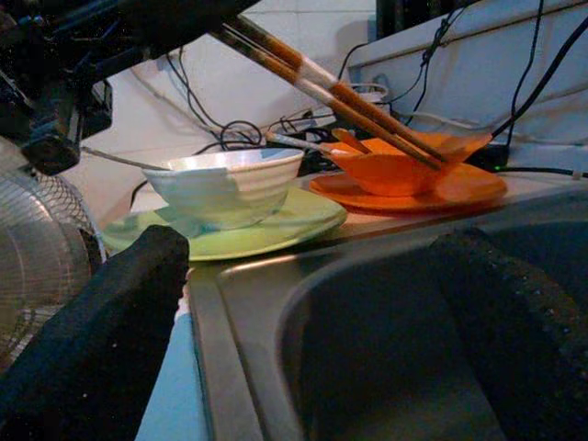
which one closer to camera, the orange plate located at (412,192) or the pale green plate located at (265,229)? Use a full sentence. Comparing the orange plate located at (412,192) and the pale green plate located at (265,229), the smaller distance from the camera belongs to the pale green plate.
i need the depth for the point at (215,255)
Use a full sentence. From the viewpoint of this photo, the point at (215,255) is 271 millimeters away.
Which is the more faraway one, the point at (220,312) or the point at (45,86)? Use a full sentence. Looking at the point at (220,312) and the point at (45,86), the one further back is the point at (220,312).
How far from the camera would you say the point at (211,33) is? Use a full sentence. The point at (211,33) is at a depth of 155 millimeters.
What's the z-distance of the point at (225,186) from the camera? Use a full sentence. The point at (225,186) lies at roughly 303 millimeters from the camera.
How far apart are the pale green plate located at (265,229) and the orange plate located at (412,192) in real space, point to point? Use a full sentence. The vector from the pale green plate located at (265,229) to the orange plate located at (412,192) has a length of 183 millimeters.
